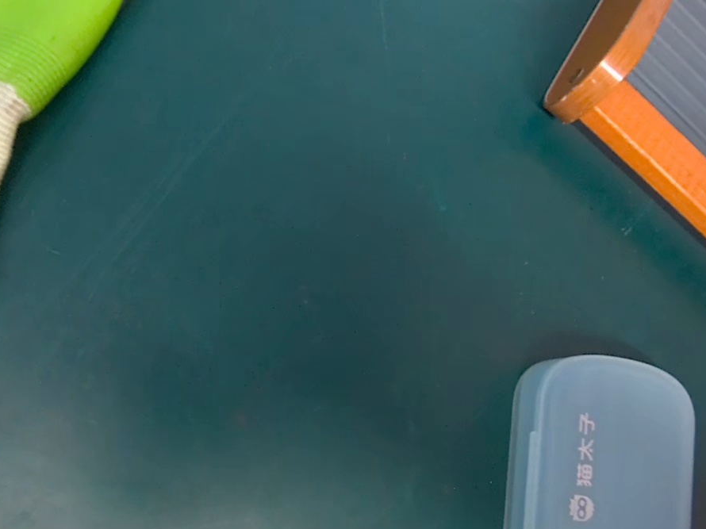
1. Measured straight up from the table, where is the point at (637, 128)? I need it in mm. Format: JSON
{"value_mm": 23}
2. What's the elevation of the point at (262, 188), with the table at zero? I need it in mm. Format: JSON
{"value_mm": 0}
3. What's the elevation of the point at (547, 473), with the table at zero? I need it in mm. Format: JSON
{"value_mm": 15}
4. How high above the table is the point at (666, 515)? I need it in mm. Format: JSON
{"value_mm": 16}
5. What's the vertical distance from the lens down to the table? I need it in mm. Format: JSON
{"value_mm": 190}
